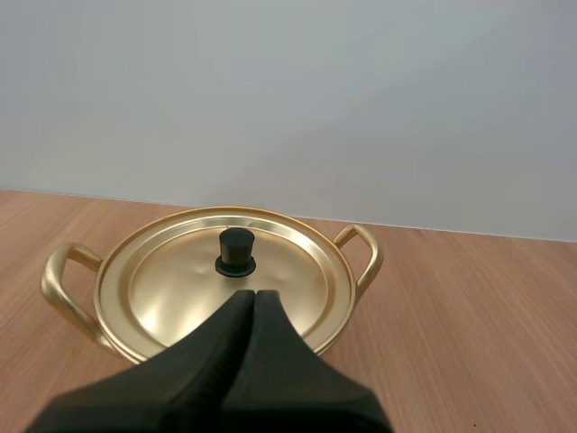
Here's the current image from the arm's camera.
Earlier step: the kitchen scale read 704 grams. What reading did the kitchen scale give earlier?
704 grams
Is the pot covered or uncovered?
The pot is covered with its lid.
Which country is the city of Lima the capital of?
Lima is the capital of Peru.
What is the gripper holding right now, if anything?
Nothing that can be seen
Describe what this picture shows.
A gold-coloured, two-handled pot with a black-knobbed lid sits on a wooden surface in front of a plain pale wall, with dark gripper fingers at the bottom of the view.
For this photo, is point (396, 198) or point (26, 287) closer to the camera? Answer in JSON.
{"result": "point (26, 287)"}
